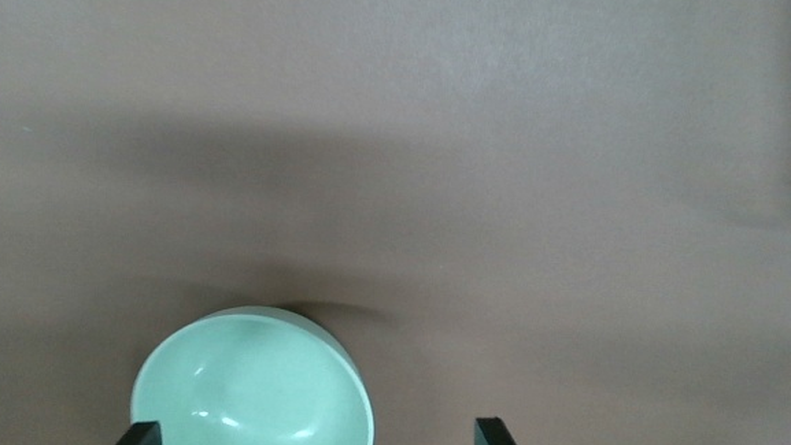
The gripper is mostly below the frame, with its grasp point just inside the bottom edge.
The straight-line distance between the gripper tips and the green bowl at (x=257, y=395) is 18.9 cm.
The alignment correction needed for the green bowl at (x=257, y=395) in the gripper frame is 5.1 cm left and 6.4 cm down.
